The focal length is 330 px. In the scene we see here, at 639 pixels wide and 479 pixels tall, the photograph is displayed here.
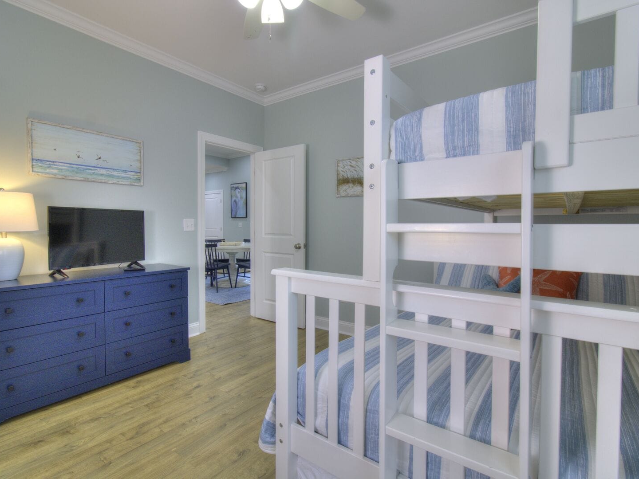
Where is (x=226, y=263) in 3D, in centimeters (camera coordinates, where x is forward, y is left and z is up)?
(537, 156, -40)

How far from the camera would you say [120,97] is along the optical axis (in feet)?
8.58

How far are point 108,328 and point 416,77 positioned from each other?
10.4 ft

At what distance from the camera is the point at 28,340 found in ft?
5.84

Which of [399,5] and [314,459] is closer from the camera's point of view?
[314,459]

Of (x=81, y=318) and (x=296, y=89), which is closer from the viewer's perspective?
(x=81, y=318)

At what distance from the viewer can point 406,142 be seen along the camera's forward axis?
0.94 meters

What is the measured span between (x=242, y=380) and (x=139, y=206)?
170 centimetres

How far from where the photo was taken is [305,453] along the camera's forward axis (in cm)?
116

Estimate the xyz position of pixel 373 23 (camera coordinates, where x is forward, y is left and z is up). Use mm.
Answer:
(2474, -399, 1625)

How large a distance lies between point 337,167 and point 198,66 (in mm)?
1669

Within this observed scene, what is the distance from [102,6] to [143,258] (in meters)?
1.84

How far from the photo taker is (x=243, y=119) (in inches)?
144

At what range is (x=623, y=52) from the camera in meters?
0.69

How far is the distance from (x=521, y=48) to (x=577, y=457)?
272 cm

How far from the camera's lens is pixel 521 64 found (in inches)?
98.1

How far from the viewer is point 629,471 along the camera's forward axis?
0.73 meters

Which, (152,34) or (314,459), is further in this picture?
(152,34)

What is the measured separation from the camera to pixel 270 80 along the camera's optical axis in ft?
11.2

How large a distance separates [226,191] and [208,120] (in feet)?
12.8

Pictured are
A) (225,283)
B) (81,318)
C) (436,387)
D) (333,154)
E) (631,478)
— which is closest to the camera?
(631,478)

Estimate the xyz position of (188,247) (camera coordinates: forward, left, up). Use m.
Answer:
(3.11, 1.28, -0.08)

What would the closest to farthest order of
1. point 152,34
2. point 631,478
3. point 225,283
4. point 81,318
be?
point 631,478
point 81,318
point 152,34
point 225,283
